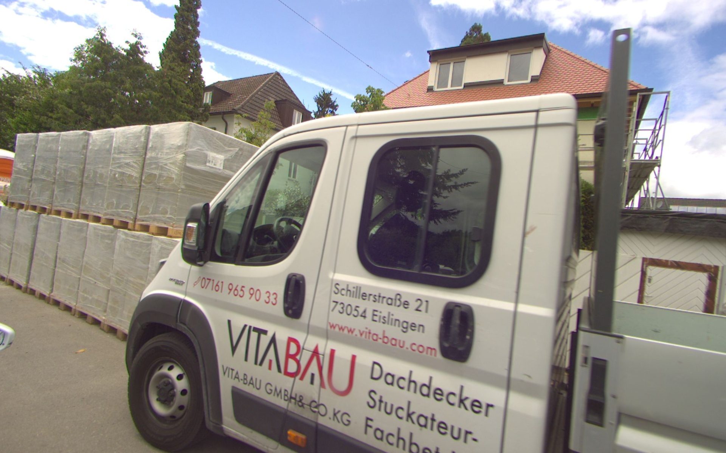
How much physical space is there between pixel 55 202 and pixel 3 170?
454cm

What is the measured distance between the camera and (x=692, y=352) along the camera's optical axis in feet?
8.69

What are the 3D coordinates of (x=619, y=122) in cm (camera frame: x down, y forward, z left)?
(-38, 129, -88)

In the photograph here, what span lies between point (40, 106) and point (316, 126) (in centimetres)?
1540

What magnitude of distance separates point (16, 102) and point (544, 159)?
1902cm

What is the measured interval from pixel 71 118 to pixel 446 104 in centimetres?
1428

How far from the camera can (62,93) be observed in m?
11.6

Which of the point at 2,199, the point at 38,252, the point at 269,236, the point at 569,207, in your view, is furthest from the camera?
the point at 2,199

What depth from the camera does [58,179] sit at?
5.52 metres

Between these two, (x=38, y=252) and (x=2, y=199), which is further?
(x=2, y=199)

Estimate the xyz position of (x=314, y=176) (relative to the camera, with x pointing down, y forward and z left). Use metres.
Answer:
(-0.29, 1.88, 0.25)

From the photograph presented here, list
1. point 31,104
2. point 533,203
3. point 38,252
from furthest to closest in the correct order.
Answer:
point 31,104 > point 38,252 > point 533,203

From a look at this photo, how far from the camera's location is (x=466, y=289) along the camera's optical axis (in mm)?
3368

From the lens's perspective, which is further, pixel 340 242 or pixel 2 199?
pixel 2 199

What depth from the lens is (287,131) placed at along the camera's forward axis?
2.16 meters

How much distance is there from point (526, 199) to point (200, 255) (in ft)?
5.68

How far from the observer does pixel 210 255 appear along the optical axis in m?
2.33

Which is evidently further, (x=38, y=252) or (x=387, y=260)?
(x=38, y=252)

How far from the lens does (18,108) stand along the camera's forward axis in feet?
45.9

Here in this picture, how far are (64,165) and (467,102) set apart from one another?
625 centimetres

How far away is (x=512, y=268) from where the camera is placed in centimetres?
143

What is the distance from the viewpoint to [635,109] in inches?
48.3

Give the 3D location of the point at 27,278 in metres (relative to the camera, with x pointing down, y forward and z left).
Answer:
(0.61, 5.72, 5.18)
